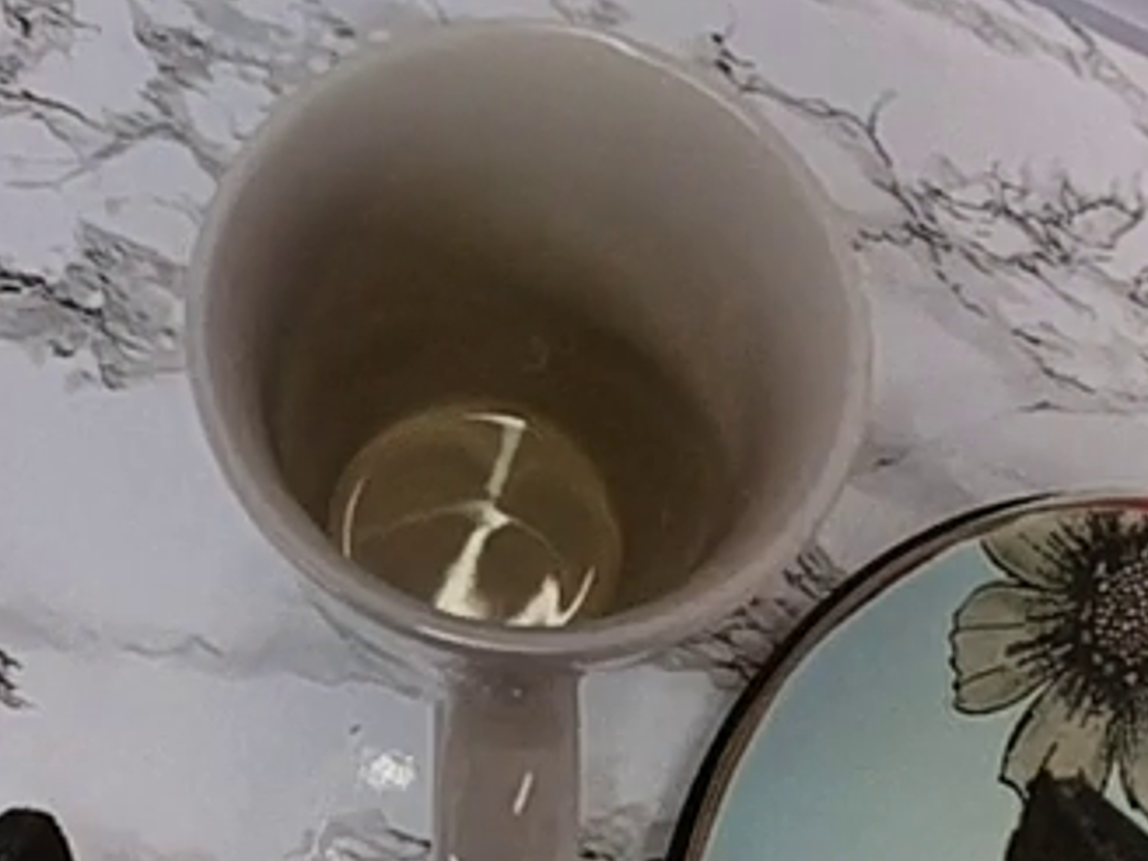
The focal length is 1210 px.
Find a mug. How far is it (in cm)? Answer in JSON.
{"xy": [530, 316], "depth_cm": 22.8}
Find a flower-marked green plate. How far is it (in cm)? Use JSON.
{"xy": [1121, 645], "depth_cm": 24.7}
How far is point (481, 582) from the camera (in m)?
0.270
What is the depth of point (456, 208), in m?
0.192
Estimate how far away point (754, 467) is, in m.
0.178
